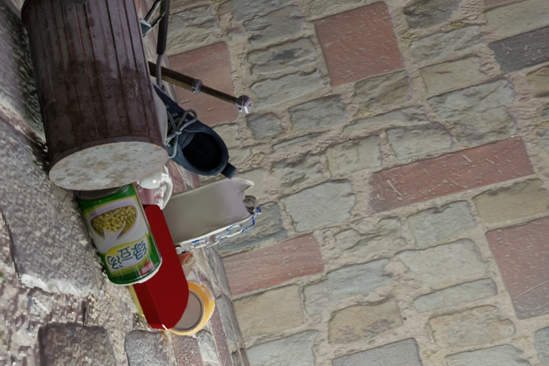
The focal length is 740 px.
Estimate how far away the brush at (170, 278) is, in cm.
97.7
